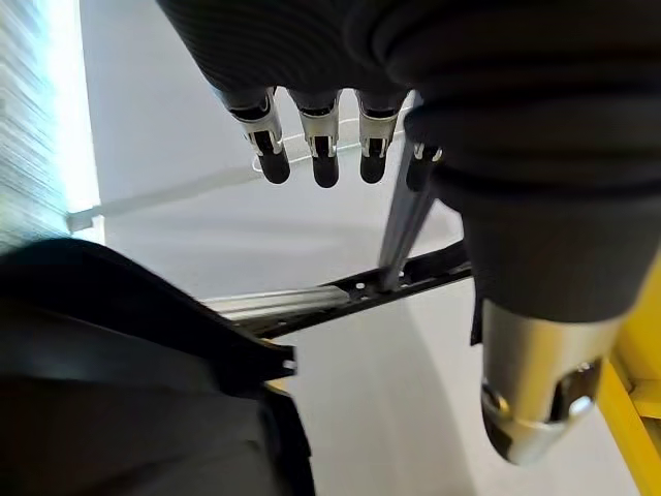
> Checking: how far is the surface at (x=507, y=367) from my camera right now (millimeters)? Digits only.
74
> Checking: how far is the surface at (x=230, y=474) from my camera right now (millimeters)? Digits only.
152
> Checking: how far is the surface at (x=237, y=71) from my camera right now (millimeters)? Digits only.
83
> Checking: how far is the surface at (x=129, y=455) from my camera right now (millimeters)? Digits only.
106
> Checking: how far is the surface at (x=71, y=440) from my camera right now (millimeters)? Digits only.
90
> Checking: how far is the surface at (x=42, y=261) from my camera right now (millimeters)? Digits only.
93
